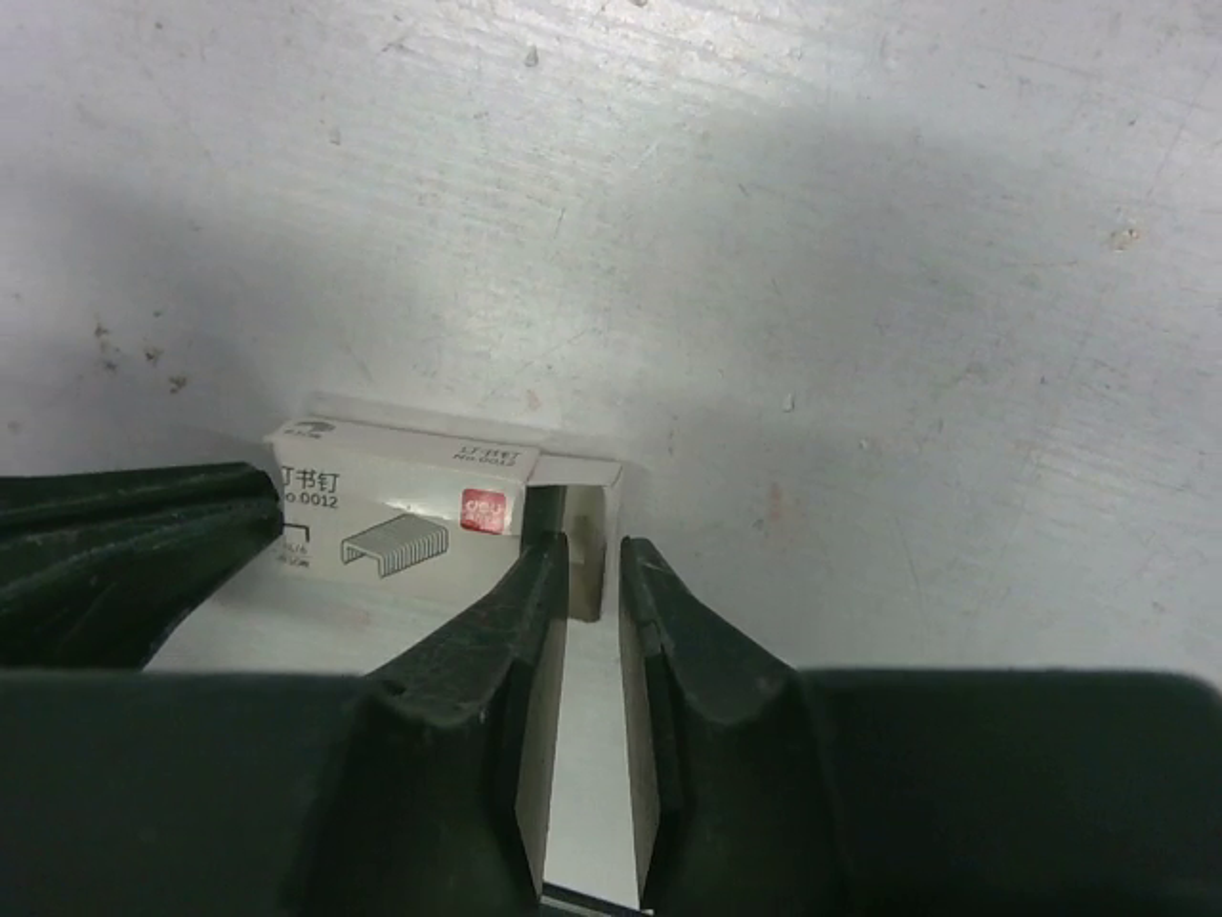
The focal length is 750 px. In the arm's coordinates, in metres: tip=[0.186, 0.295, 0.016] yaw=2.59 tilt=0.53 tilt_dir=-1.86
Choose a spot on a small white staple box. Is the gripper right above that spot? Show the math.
Small white staple box: at (417, 514)
Going straight down, the gripper lands at: (598, 534)
Error right in the image: about -0.034 m
Error up in the image: about 0.009 m
Image right, in the arm's axes = (cos(yaw), sin(yaw)) = (cos(2.59), sin(2.59)) = (-0.852, 0.524)
Image up, in the arm's axes = (-sin(yaw), cos(yaw)) = (-0.524, -0.852)
Move = error right * image right + error up * image up = -0.034 * (-0.852, 0.524) + 0.009 * (-0.524, -0.852) = (0.024, -0.025) m
Target = tip + move = (0.186, 0.295) + (0.024, -0.025) = (0.210, 0.270) m
Length of the move = sqrt(0.024^2 + (-0.025)^2) = 0.035 m
Lined up (within 0.02 m)? 0.035 >= 0.02, so no
